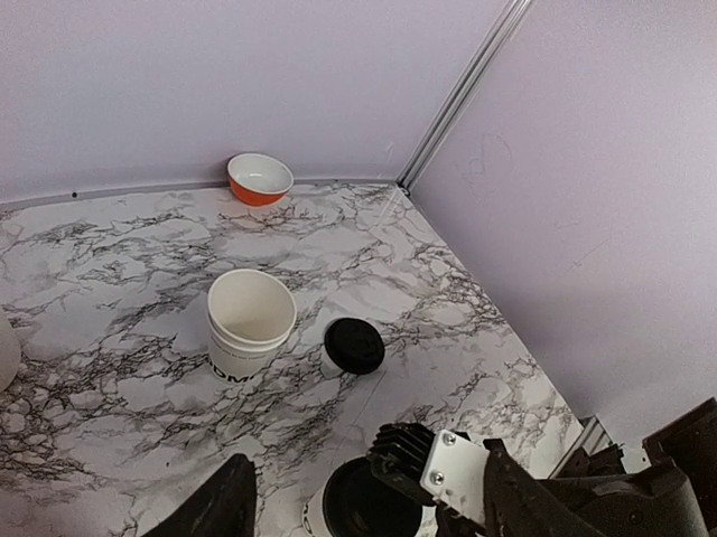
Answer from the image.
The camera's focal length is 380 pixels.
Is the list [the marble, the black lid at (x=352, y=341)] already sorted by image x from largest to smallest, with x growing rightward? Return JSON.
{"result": "no"}

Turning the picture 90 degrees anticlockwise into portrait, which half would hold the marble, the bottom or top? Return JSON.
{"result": "bottom"}

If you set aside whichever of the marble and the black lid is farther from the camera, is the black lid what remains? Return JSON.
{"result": "no"}

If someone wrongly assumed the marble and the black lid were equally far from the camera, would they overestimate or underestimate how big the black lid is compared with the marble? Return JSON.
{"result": "underestimate"}

